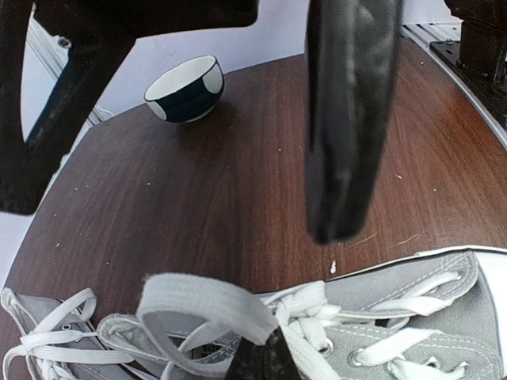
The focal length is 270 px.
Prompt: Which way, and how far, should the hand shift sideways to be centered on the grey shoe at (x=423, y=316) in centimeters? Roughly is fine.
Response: 7 cm right.

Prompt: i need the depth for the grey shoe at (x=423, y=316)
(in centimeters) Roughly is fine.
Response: 9 cm.

